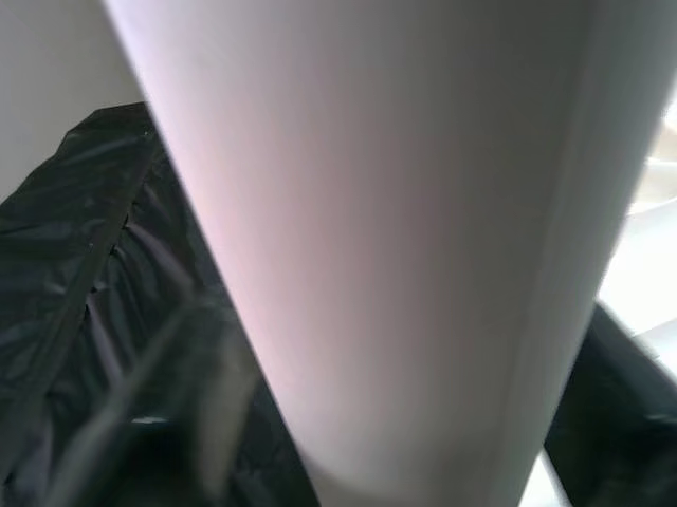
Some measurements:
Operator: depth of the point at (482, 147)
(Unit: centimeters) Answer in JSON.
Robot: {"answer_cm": 4.6}
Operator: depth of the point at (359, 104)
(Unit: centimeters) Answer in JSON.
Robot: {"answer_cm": 4.5}
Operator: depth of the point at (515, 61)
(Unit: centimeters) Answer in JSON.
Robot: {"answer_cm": 4.2}
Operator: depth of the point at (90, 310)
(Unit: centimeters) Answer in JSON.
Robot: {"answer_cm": 25.8}
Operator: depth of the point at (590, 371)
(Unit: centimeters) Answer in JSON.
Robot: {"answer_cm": 6.3}
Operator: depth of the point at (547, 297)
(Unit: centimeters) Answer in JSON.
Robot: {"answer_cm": 5.7}
